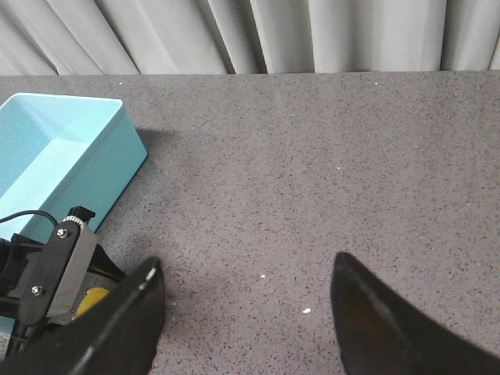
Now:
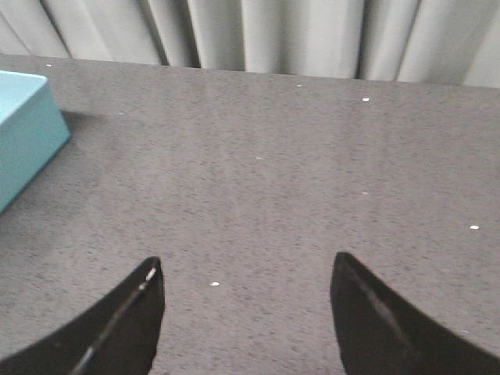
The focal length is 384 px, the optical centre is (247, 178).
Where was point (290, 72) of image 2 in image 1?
[364, 69]
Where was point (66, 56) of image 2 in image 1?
[134, 72]
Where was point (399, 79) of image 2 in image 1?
[493, 67]
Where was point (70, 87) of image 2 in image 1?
[142, 104]
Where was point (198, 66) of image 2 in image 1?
[265, 72]
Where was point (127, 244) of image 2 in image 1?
[213, 267]
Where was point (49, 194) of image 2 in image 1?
[134, 216]
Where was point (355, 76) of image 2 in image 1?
[440, 68]
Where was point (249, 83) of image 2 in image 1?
[320, 86]
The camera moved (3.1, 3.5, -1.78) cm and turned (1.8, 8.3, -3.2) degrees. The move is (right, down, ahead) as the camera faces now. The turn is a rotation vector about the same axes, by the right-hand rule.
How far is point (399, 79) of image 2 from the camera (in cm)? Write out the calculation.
Match in image 1: (493, 67)
Lens distortion: small
Without the rotation = (493, 67) rotated by (-1.8, -8.3, 3.2) degrees = (424, 99)
Parallax in x = 424 - 399 = 25 px
Pixels from centre = 424 - 247 = 177 px
Depth = (focal length * move right - pixels from centre * move ahead) / parallax = (384 * 3.1 - 177 * (-1.78)) / 25 = (1190.4 - (-315.06)) / 25 = 1505.46 / 25 = 60.2 cm
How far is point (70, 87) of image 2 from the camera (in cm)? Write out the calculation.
Match in image 1: (142, 104)
Lens distortion: small
Without the rotation = (142, 104) rotated by (-1.8, -8.3, 3.2) degrees = (84, 105)
Parallax in y = 105 - 87 = 18 px
Pixels from centre = 105 - 178 = -73 px
Depth = (focal length * move down - pixels from centre * move ahead) / parallax = (384 * 3.5 - (-73) * (-1.78)) / 18 = (1344 - 129.94) / 18 = 1214.06 / 18 = 67.4 cm
